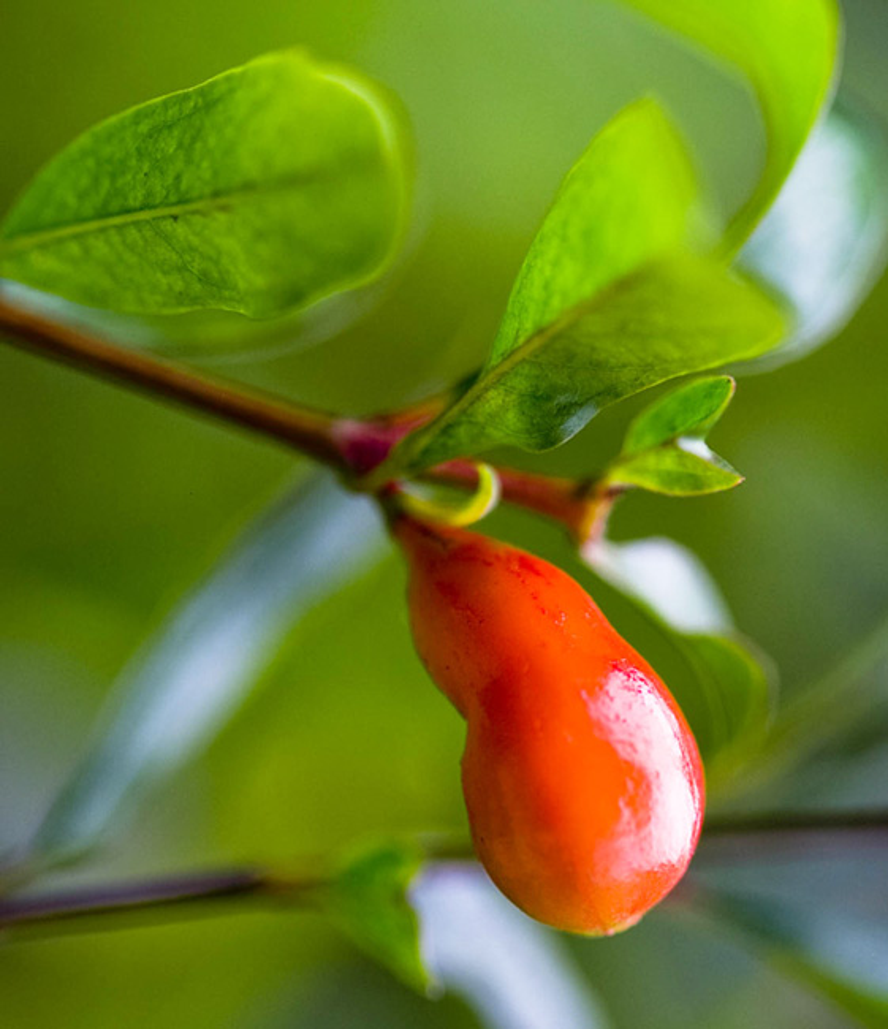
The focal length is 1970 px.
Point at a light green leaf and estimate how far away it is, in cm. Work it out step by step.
Position in the image: (209, 660)
Opposite edges: (32, 863), (349, 496)
Size in the image = √((349 - 32)² + (863 - 496)²) = 485 px
Physical size ≈ 4.0 cm
Depth = focal length × physical size / size in the image = 1970 × 4.0 / 485 = 16.2 cm
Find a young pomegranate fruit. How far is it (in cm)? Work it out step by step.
Position in the image: (554, 732)
Opposite edges: (444, 526), (643, 912)
Size in the image = √((643 - 444)² + (912 - 526)²) = 434 px
Physical size ≈ 2.2 cm
Depth = focal length × physical size / size in the image = 1970 × 2.2 / 434 = 10.0 cm
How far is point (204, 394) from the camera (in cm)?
10.8
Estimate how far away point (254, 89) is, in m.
0.10
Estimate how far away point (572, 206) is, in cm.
9.2
